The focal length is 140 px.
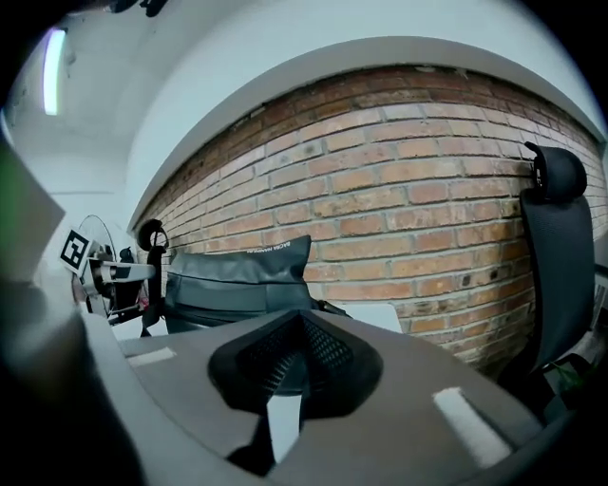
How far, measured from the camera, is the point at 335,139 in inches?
13.35

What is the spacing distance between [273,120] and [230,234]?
0.444m

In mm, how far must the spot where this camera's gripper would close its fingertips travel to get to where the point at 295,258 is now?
87

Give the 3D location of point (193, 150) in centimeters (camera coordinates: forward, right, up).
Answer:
(49.5, -51.1, 41.7)

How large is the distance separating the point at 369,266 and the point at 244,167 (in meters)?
0.515

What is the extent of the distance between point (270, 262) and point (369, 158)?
0.343 metres

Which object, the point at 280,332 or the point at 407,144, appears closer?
the point at 280,332

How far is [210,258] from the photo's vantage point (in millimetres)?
242

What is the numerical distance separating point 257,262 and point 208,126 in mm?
581

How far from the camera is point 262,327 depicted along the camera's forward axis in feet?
0.246

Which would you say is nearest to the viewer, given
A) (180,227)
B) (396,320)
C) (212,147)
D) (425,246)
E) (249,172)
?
(396,320)

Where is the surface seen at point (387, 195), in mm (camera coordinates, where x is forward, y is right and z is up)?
(313, 203, 112)

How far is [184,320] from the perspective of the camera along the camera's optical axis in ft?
0.607

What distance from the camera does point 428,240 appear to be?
0.285 m

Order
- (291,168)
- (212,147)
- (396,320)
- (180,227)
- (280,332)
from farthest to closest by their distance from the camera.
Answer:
(180,227)
(212,147)
(291,168)
(396,320)
(280,332)

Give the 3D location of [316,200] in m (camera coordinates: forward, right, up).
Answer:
(0.380, 0.034, 0.109)

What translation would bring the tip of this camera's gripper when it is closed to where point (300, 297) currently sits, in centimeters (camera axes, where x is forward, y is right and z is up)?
(5.2, 0.3, -1.3)

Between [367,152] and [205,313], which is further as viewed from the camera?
[367,152]

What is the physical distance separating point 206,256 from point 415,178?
1.642ft

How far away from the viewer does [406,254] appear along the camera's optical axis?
12.18 inches

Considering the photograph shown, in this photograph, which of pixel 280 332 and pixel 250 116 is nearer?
pixel 280 332

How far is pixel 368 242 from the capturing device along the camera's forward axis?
1.123 ft

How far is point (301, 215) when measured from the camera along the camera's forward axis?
15.75 inches

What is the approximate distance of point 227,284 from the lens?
195 mm

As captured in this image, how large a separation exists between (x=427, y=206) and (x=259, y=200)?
476mm

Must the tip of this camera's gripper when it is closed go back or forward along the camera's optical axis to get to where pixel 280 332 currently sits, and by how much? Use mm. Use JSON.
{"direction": "back", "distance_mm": 24}

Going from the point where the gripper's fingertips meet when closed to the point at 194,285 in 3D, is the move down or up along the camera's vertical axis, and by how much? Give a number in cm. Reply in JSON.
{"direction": "down", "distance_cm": 2.4}
